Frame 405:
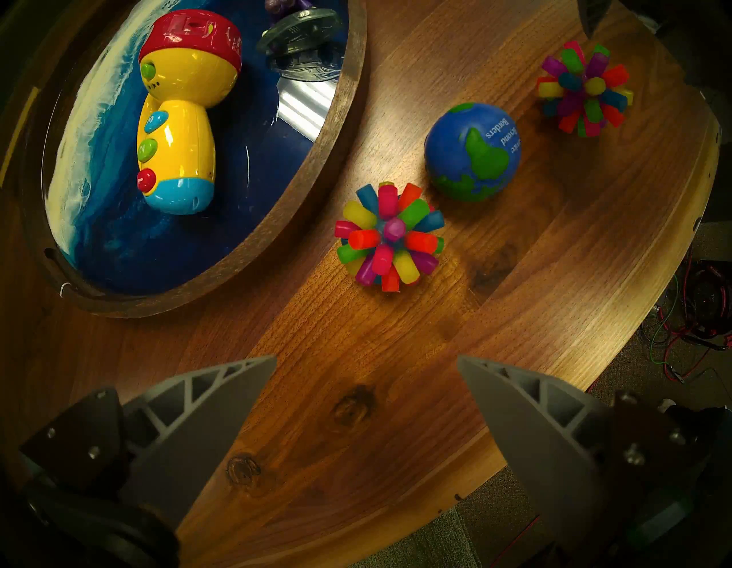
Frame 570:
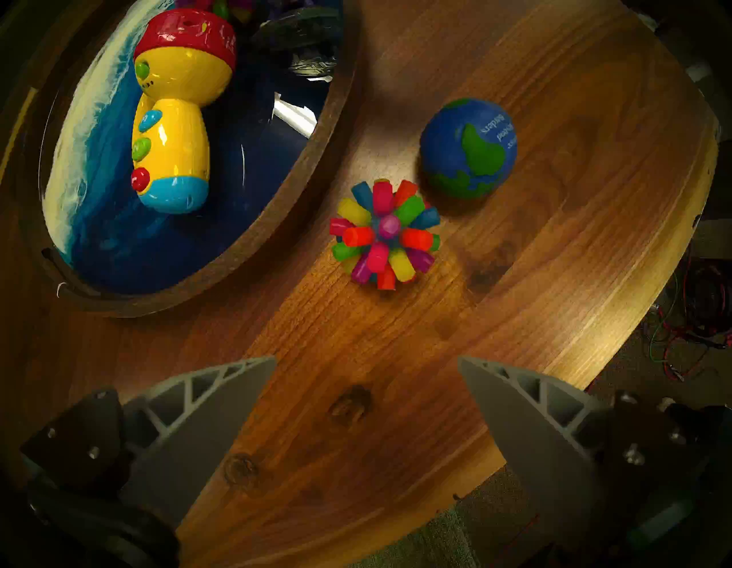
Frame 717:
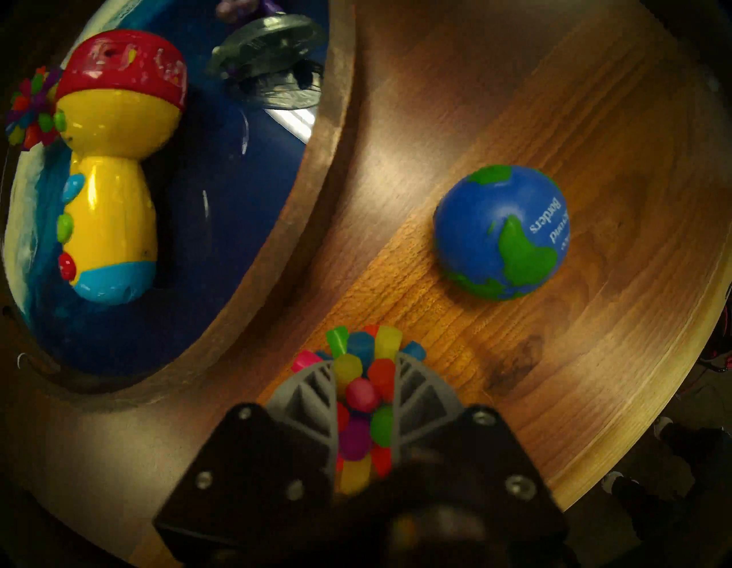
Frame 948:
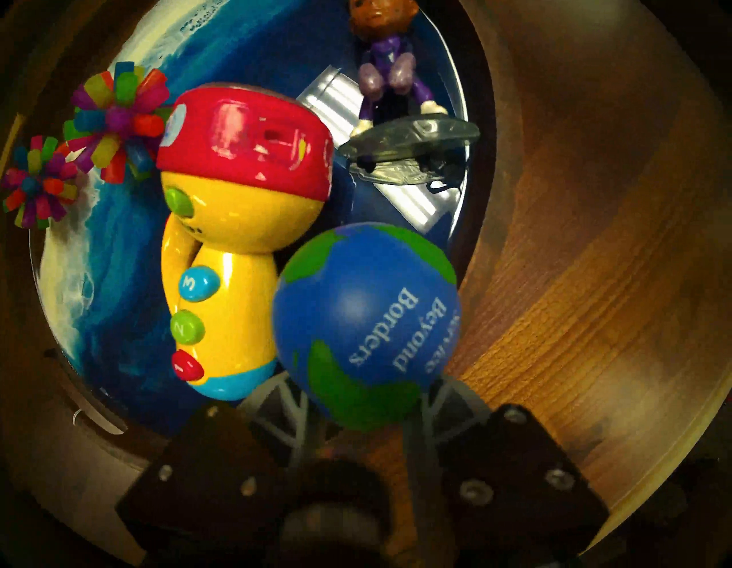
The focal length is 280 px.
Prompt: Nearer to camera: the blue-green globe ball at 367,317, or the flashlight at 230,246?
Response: the blue-green globe ball

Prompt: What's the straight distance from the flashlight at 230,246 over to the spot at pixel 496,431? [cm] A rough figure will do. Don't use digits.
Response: twelve centimetres

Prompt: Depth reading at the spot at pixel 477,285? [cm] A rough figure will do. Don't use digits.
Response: thirteen centimetres

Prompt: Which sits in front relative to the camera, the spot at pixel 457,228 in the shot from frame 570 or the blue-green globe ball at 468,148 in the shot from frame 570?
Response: the blue-green globe ball at 468,148 in the shot from frame 570

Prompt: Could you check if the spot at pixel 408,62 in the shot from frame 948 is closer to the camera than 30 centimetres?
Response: yep

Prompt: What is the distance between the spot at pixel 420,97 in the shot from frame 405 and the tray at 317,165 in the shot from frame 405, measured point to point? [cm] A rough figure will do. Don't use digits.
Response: eleven centimetres

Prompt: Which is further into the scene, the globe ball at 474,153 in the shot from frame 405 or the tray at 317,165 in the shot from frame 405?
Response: the tray

